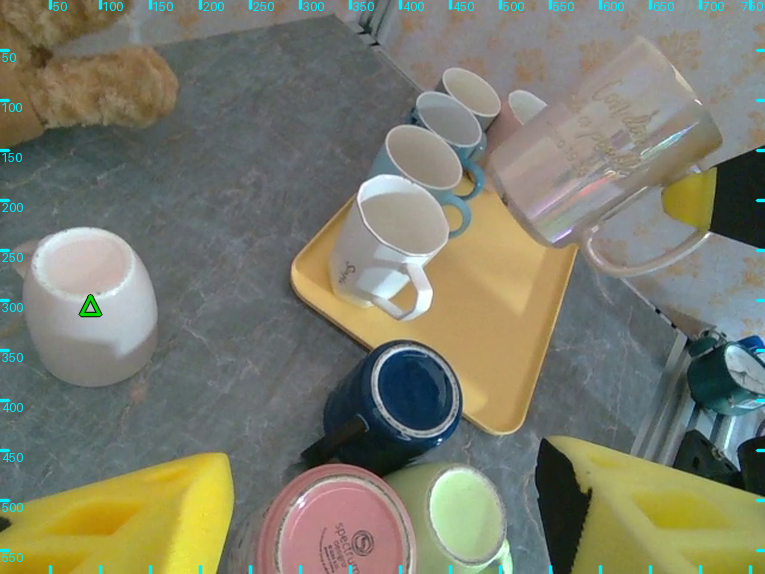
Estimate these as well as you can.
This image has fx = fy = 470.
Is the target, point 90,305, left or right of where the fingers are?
Left
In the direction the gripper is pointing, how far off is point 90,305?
0.167 m
